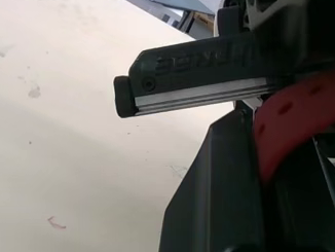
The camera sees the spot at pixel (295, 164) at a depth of 2.6 in.
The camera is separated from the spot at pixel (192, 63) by 3.8 in.
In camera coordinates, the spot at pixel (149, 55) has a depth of 3.9 in.
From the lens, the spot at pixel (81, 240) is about 9.6 in away.
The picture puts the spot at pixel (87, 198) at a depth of 10.7 in.
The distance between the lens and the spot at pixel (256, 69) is 3.6 in.
